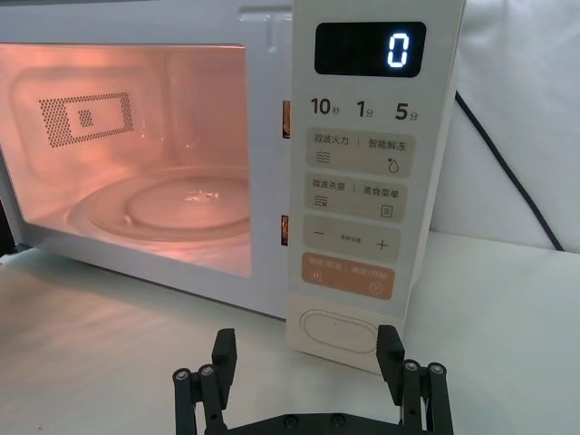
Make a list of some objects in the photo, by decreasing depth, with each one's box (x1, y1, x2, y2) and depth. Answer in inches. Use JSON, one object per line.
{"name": "black power cord", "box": [455, 92, 565, 252], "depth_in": 17.5}
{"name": "glass turntable plate", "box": [74, 168, 250, 242], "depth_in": 16.8}
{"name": "white microwave oven", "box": [0, 0, 464, 367], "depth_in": 8.3}

